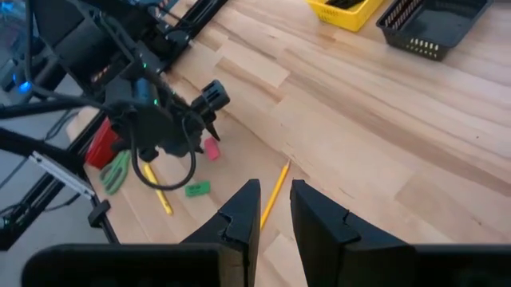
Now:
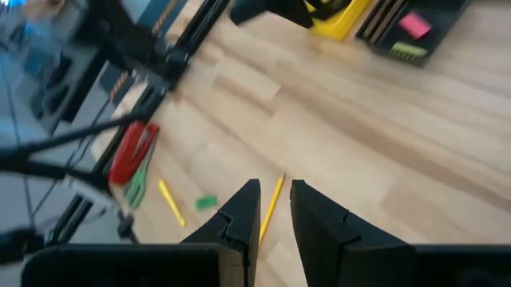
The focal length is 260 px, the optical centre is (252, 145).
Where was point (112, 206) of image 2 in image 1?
[84, 191]
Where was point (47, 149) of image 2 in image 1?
[15, 119]
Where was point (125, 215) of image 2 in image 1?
[100, 201]
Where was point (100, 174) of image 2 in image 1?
[75, 155]
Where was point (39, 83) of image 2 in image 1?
[13, 53]
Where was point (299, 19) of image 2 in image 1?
moved
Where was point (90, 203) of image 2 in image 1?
[60, 185]
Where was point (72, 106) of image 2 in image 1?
[49, 81]
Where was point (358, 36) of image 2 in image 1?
[379, 23]
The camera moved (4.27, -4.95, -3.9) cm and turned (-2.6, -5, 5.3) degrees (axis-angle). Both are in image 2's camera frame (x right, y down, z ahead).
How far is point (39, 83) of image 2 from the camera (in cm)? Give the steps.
Match in image 1: (13, 53)
Lens distortion: small
Without the rotation = (13, 53) rotated by (2.6, 5, -5.3) degrees = (41, 67)
Disparity in y = 67 - 83 = -16 px
Pixels from centre = 67 - 145 = -78 px
Depth = (focal length * move down - pixels from centre * move ahead) / disparity = (260 * (-4.95) - (-78) * (-3.9)) / (-16) = (-1287 - 304.2) / (-16) = -1591.2 / (-16) = 99.5 cm
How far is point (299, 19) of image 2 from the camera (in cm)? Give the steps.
Match in image 1: it moved, so can't triangulate
Depth ~ 31.7 cm
